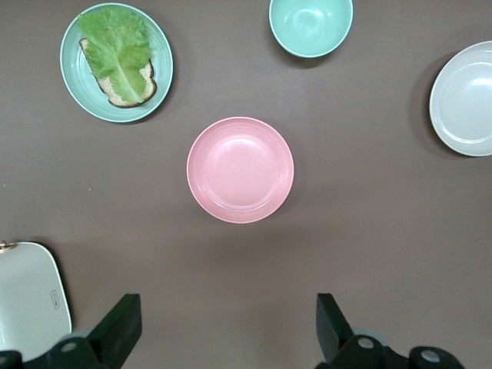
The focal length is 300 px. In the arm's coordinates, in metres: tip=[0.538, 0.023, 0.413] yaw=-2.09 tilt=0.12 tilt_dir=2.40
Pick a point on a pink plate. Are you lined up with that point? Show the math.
Pink plate: at (240, 169)
Going straight down, the gripper lands at: (248, 176)
Offset right in the image ≈ -0.016 m
Offset up in the image ≈ 0.014 m
Image right, in the arm's axes = (cos(yaw), sin(yaw)) = (cos(-2.09), sin(-2.09)) = (-0.496, -0.868)
Image up, in the arm's axes = (-sin(yaw), cos(yaw)) = (0.868, -0.496)
Move = offset right * image right + offset up * image up = -0.016 * (-0.496, -0.868) + 0.014 * (0.868, -0.496) = (0.020, 0.007) m
Target = tip + move = (0.538, 0.023) + (0.020, 0.007) = (0.558, 0.030) m
Length of the move = sqrt(0.020^2 + 0.007^2) = 0.021 m
Lined up (within 0.02 m)? 0.021 >= 0.02, so no
